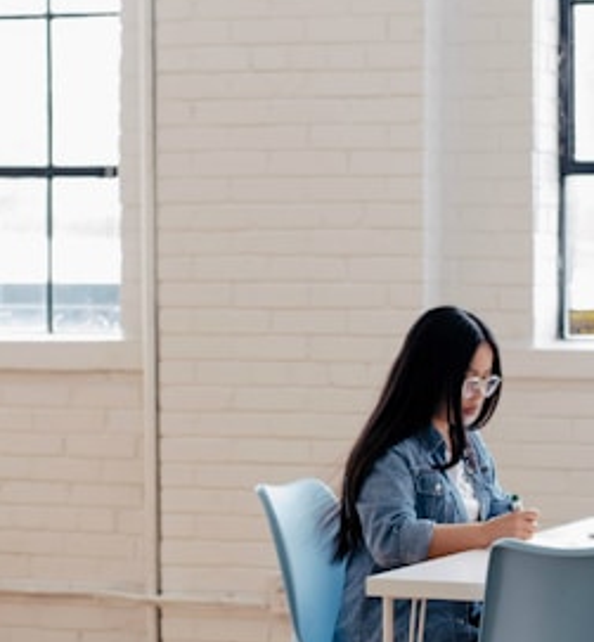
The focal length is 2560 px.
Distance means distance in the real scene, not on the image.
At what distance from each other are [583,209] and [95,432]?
1.64m

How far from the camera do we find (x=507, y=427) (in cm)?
747

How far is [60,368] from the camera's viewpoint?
7.89 metres

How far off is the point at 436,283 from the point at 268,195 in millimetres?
559

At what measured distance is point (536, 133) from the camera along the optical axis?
295 inches

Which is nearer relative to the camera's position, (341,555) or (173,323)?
(341,555)

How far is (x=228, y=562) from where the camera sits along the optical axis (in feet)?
25.2

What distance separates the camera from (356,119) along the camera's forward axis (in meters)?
7.49

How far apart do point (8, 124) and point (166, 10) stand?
2.69 feet

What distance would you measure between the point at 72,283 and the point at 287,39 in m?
1.15

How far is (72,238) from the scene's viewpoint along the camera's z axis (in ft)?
26.8

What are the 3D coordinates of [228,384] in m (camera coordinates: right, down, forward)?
(-0.20, 0.19, 7.62)

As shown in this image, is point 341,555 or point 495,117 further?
point 495,117

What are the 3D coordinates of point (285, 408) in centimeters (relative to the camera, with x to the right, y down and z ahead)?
(-4, 26, 757)

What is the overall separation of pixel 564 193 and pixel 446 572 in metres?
2.91

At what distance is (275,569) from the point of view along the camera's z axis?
24.9 feet

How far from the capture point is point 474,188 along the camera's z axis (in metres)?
7.54

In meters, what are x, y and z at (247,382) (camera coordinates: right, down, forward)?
(-0.15, 0.18, 7.60)

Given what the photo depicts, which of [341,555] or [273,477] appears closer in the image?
[341,555]

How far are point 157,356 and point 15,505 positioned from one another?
0.71 m

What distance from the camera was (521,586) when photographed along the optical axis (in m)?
4.66
